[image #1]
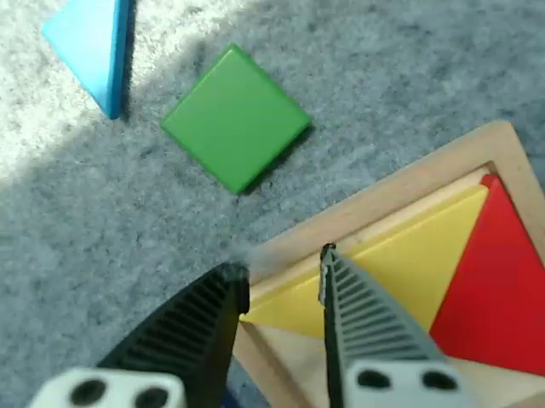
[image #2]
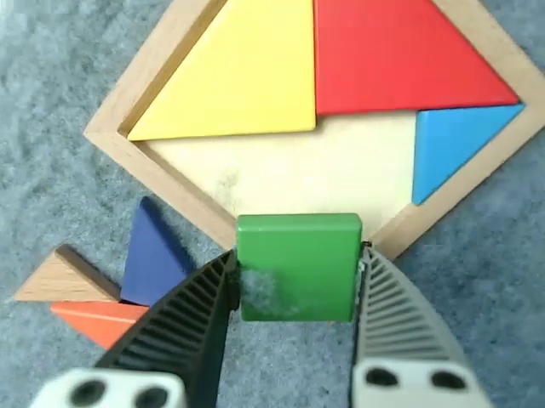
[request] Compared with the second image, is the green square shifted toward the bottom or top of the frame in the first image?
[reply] top
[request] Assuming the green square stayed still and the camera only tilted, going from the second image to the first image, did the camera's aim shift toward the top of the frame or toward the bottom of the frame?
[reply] toward the bottom of the frame
